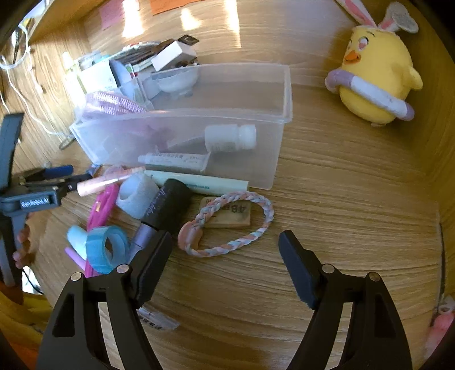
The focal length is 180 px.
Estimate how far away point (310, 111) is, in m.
0.23
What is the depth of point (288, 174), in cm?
16.0
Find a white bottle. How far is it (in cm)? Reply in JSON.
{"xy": [221, 138], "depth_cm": 11.9}
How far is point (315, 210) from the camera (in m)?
0.13
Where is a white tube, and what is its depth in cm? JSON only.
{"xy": [207, 185], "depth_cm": 14.8}
